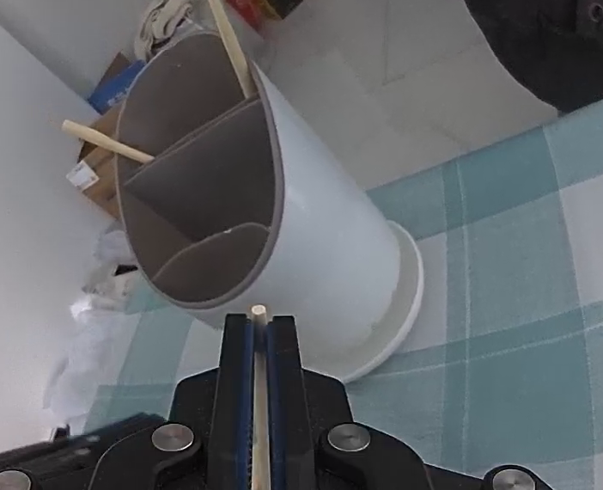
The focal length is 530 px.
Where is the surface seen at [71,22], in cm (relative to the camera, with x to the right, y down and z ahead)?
(-71.0, -68.2, 143.0)

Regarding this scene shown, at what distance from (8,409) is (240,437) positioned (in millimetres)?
1176

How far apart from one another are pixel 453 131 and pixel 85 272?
0.941 metres

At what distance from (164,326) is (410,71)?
0.970 metres

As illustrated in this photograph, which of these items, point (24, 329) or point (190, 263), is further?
point (24, 329)

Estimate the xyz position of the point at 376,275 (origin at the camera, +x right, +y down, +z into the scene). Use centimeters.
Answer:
(3.8, 1.6, 26.6)

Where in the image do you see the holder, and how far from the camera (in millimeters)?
(298, 216), 223 millimeters

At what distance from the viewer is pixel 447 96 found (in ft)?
3.445

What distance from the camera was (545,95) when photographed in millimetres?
481

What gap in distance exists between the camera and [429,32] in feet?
4.046

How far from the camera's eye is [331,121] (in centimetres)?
127.0

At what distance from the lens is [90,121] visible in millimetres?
1388

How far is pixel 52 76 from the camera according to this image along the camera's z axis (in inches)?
51.49

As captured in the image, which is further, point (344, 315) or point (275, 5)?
point (275, 5)

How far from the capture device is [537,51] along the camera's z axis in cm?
41.5

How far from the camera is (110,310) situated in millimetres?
1124

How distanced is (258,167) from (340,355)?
10.5 cm

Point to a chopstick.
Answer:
(259, 312)

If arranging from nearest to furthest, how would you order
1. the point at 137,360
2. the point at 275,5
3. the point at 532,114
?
1. the point at 137,360
2. the point at 532,114
3. the point at 275,5
